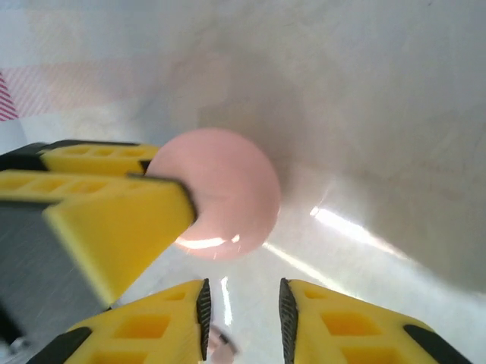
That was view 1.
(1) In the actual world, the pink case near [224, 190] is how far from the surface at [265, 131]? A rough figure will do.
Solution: 3 centimeters
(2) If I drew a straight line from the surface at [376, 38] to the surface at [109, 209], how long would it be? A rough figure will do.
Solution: 8 centimeters
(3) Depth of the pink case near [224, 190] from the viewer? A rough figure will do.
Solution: 10 centimeters
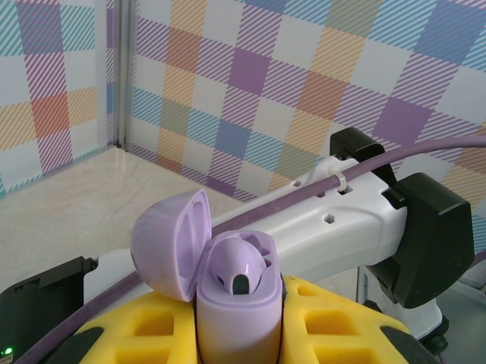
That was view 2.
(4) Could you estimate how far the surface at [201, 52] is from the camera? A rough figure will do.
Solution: 71 centimeters
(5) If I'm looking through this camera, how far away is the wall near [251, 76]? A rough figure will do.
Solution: 69 centimeters
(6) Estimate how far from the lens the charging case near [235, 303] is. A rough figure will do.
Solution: 6 centimeters
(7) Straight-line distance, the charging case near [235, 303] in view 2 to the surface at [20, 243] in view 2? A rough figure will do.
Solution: 59 centimeters
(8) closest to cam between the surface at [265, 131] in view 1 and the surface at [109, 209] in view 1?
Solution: the surface at [109, 209] in view 1
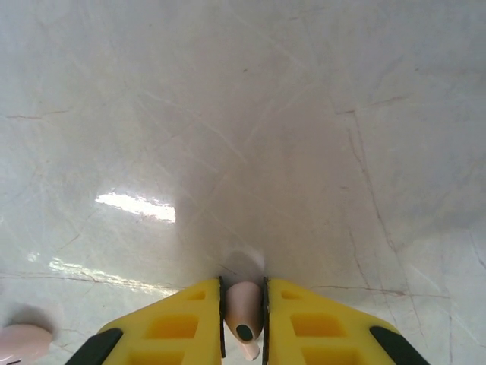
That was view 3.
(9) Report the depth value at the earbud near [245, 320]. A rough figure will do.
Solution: 8 centimeters
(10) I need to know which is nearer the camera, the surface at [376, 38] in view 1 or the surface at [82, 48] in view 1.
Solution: the surface at [376, 38] in view 1
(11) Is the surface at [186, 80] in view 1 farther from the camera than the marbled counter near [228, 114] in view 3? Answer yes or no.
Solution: yes
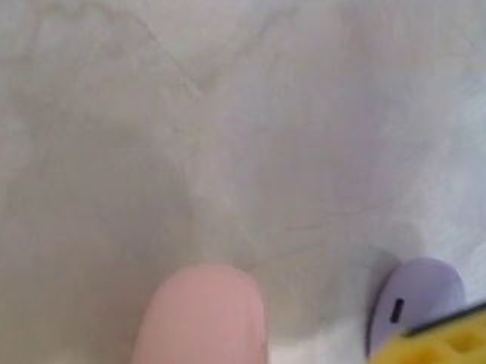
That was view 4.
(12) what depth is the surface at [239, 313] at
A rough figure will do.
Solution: 9 centimeters
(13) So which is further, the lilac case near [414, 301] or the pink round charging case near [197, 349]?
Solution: the lilac case
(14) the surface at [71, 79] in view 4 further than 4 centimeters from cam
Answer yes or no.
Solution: yes
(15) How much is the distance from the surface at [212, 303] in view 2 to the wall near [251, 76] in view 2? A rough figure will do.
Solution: 69 centimeters
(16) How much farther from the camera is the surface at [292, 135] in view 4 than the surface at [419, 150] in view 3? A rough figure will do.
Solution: 8 centimeters
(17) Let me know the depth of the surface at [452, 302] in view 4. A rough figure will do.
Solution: 21 centimeters
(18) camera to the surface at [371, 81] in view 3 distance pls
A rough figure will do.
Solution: 7 centimeters
